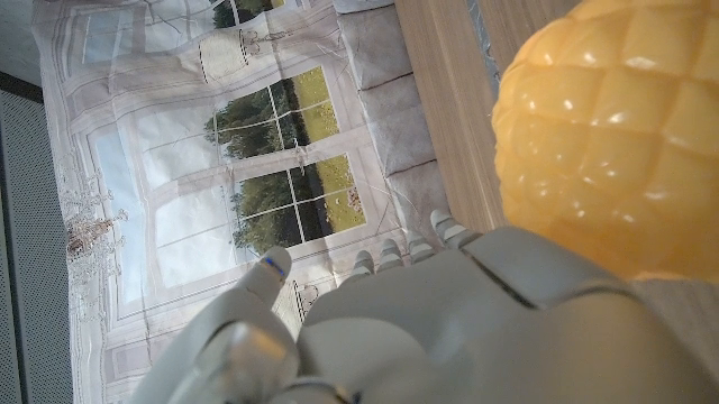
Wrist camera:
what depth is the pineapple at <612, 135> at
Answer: approx. 0.075 m
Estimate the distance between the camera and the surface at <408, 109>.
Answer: approx. 0.519 m
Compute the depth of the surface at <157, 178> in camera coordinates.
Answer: approx. 0.507 m
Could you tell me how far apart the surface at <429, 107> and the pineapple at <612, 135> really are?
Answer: approx. 0.423 m
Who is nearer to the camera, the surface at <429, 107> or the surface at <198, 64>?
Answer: the surface at <429, 107>
